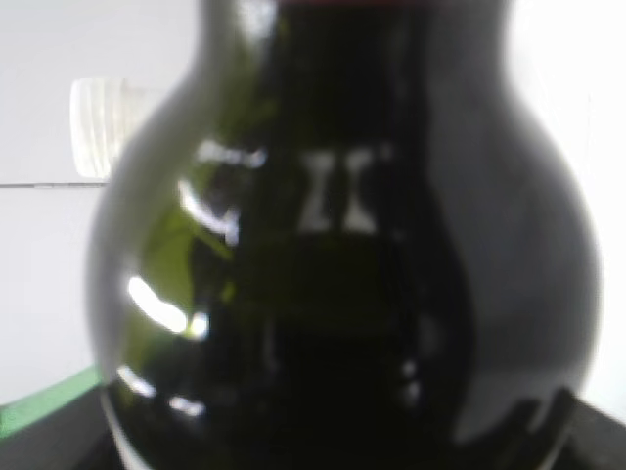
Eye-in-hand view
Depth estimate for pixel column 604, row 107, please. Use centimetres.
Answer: About 17.3 cm.
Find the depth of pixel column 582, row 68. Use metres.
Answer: About 0.183 m.
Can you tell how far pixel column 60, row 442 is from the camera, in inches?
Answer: About 2.7 in.
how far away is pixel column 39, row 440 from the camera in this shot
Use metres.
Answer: About 0.068 m.
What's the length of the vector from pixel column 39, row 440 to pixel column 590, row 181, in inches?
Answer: About 7.2 in.
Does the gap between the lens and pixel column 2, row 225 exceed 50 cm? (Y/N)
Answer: N.
